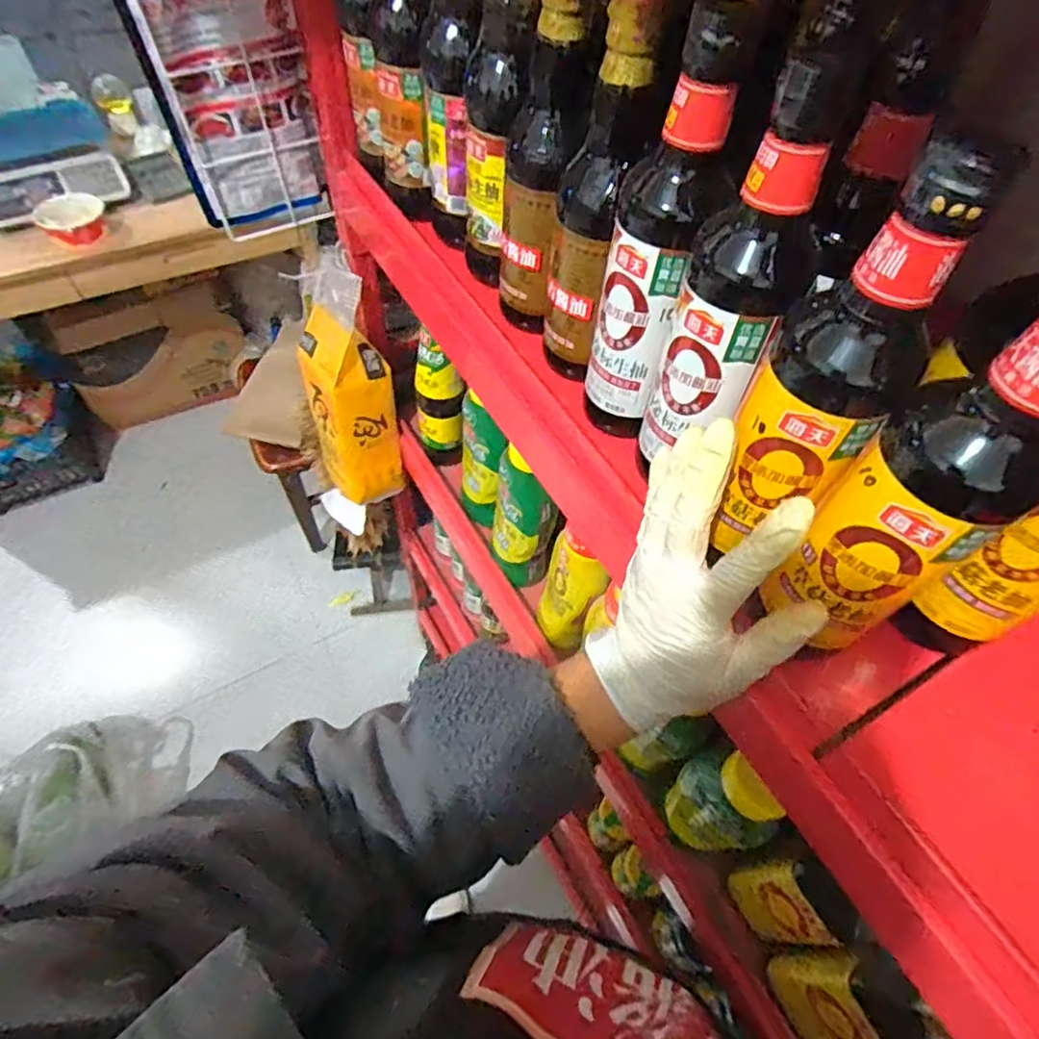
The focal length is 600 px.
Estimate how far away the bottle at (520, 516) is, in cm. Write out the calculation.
Edges: (509, 443), (517, 589)
Physical size ≈ 17.1 cm
Apparent size = √((517 - 509)² + (589 - 443)²) = 146 px
Distance from the camera = focal length · physical size / apparent size = 600 · 17.1 / 146 = 70.3 cm
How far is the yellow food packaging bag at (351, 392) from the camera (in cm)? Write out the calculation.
Edges: (322, 306), (368, 505)
Physical size ≈ 29.8 cm
Apparent size = √((368 - 322)² + (505 - 306)²) = 204 px
Distance from the camera = focal length · physical size / apparent size = 600 · 29.8 / 204 = 87.6 cm
